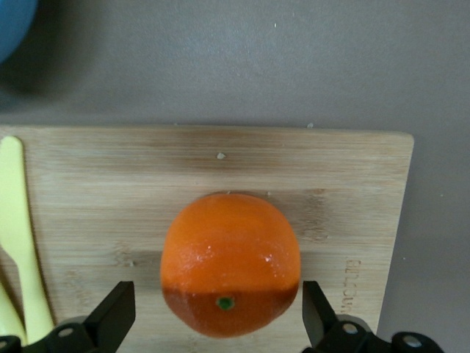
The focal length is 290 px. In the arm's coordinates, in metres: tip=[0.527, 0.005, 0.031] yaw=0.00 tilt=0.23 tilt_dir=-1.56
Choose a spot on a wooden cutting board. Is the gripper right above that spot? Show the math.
Wooden cutting board: at (344, 198)
Spot straight below the gripper: (219, 287)
Offset right in the picture ≈ 0.078 m
Offset up in the picture ≈ 0.042 m
Picture right, in the arm's axes = (cos(yaw), sin(yaw)) = (cos(0.00), sin(0.00)) = (1.000, 0.000)
Picture up, in the arm's axes = (-sin(yaw), cos(yaw)) = (0.000, 1.000)
Move = offset right · picture right + offset up · picture up = 0.078 · (1.000, 0.000) + 0.042 · (0.000, 1.000) = (0.078, 0.042) m
New position = tip + move = (0.527, 0.005) + (0.078, 0.042) = (0.605, 0.047) m
Length of the move = √(0.078² + 0.042²) = 0.089 m
Lined up (within 0.02 m)? 0.089 ≥ 0.02, so no
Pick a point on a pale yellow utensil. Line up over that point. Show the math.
Pale yellow utensil: at (23, 243)
Spot straight below the gripper: (219, 287)
Offset right in the picture ≈ -0.123 m
Offset up in the picture ≈ 0.020 m
Picture right, in the arm's axes = (cos(yaw), sin(yaw)) = (cos(0.00), sin(0.00)) = (1.000, 0.000)
Picture up, in the arm's axes = (-sin(yaw), cos(yaw)) = (0.000, 1.000)
Move = offset right · picture right + offset up · picture up = -0.123 · (1.000, 0.000) + 0.020 · (0.000, 1.000) = (-0.123, 0.020) m
New position = tip + move = (0.527, 0.005) + (-0.123, 0.020) = (0.404, 0.025) m
Length of the move = √((-0.123)² + 0.020²) = 0.125 m
Lined up to begin with (within 0.02 m)? 0.125 ≥ 0.02, so no
